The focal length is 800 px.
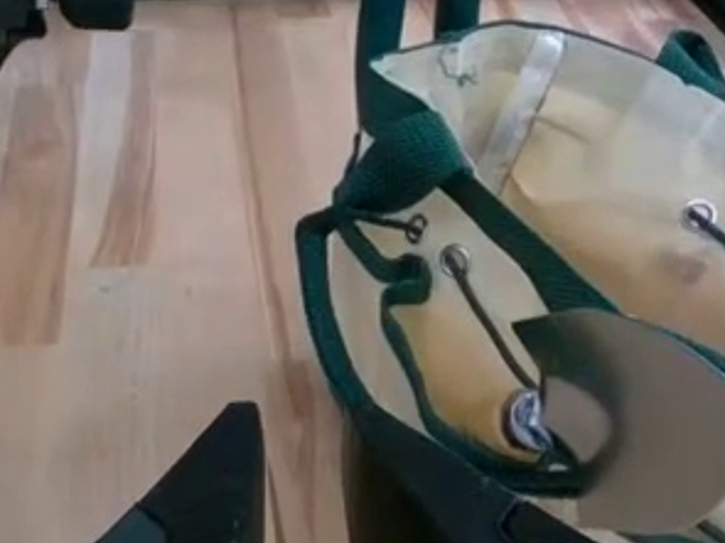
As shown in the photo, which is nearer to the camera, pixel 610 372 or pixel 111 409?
pixel 610 372

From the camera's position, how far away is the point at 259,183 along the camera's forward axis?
438 mm

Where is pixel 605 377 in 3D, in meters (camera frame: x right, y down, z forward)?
(0.052, 0.023, 0.184)

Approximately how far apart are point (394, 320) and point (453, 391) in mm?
29

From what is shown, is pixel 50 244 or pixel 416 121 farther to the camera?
pixel 50 244

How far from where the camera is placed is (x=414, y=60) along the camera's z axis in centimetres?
27.2

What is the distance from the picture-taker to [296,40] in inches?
21.72

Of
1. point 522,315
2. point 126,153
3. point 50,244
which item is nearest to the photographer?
point 522,315

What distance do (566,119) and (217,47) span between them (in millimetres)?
298

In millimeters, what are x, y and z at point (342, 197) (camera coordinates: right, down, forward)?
(-7, -22, 249)

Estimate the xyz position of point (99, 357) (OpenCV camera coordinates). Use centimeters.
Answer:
(-11.6, 3.8, 33.9)

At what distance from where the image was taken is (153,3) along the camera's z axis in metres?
0.569

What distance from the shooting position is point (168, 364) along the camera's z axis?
1.124 feet

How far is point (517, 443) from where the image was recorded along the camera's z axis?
20.7 centimetres

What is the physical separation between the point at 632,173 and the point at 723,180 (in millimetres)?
29

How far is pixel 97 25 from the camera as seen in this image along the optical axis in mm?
389

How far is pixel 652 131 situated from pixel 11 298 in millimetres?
277

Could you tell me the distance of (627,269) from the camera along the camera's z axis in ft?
0.956

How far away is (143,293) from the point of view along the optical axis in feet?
1.215

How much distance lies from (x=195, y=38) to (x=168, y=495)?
0.507 m

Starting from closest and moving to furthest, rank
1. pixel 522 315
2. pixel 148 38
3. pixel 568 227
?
1. pixel 522 315
2. pixel 568 227
3. pixel 148 38

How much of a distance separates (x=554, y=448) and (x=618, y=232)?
118 millimetres

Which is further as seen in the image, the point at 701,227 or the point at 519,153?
the point at 519,153
